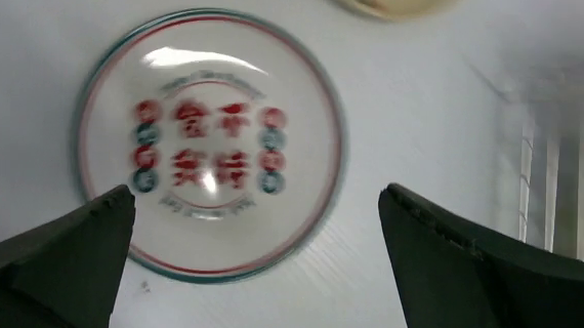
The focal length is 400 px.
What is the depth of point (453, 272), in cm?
9.3
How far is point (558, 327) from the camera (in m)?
0.060
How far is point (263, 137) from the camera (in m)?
0.277
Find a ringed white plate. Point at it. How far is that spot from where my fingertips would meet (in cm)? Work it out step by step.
Where the fingertips would meet: pixel (255, 193), depth ≈ 14.9 cm
Ringed white plate: pixel (209, 112), depth ≈ 26.9 cm
Forward = object depth − fingertip depth = 26.9 − 14.9 = 12.0 cm
Right of the fingertips ≈ -3.2 cm
Down from the fingertips ≈ -3.5 cm
Total distance = √(forward² + right² + down²) = √(12.0² + (-3.2)² + (-3.5)²) = 12.9 cm
